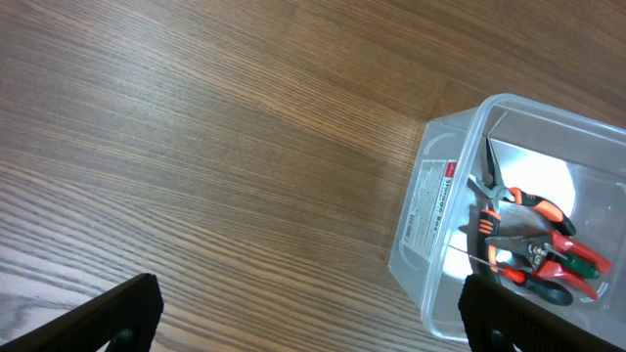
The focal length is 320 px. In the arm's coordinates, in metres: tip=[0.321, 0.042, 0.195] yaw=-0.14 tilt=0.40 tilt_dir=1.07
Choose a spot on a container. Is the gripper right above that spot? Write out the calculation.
Container: pixel (559, 150)
Where the gripper would land: (279, 194)
Gap right in the image ≈ 0.305 m
Gap up in the image ≈ 0.047 m
Image right, in the arm's axes = (cos(yaw), sin(yaw)) = (cos(-0.14), sin(-0.14)) = (0.990, -0.140)
Image up, in the arm's axes = (-sin(yaw), cos(yaw)) = (0.140, 0.990)
Move = gap right * image right + gap up * image up = 0.305 * (0.990, -0.140) + 0.047 * (0.140, 0.990) = (0.309, 0.004) m
Goal = tip + move = (0.321, 0.042) + (0.309, 0.004) = (0.630, 0.046) m
Distance to move = sqrt(0.309^2 + 0.004^2) = 0.309 m
Lined up (within 0.02 m)? 0.309 >= 0.02, so no
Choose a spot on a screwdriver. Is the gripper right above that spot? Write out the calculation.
Screwdriver: pixel (549, 289)
Where the gripper would land: (279, 194)
Gap right in the image ≈ 0.285 m
Gap up in the image ≈ -0.102 m
Image right, in the arm's axes = (cos(yaw), sin(yaw)) = (cos(-0.14), sin(-0.14)) = (0.990, -0.140)
Image up, in the arm's axes = (-sin(yaw), cos(yaw)) = (0.140, 0.990)
Move = gap right * image right + gap up * image up = 0.285 * (0.990, -0.140) + (-0.102) * (0.140, 0.990) = (0.268, -0.141) m
Goal = tip + move = (0.321, 0.042) + (0.268, -0.141) = (0.589, -0.099) m
Distance to move = sqrt(0.268^2 + (-0.141)^2) = 0.303 m
Lined up (within 0.02 m)? 0.303 >= 0.02, so no
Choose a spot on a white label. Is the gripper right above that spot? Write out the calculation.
White label: pixel (433, 182)
Where the gripper would land: (279, 194)
Gap right in the image ≈ 0.124 m
Gap up in the image ≈ 0.017 m
Image right, in the arm's axes = (cos(yaw), sin(yaw)) = (cos(-0.14), sin(-0.14)) = (0.990, -0.140)
Image up, in the arm's axes = (-sin(yaw), cos(yaw)) = (0.140, 0.990)
Move = gap right * image right + gap up * image up = 0.124 * (0.990, -0.140) + 0.017 * (0.140, 0.990) = (0.125, -0.001) m
Goal = tip + move = (0.321, 0.042) + (0.125, -0.001) = (0.446, 0.041) m
Distance to move = sqrt(0.125^2 + (-0.001)^2) = 0.125 m
Lined up (within 0.02 m)? 0.125 >= 0.02, so no
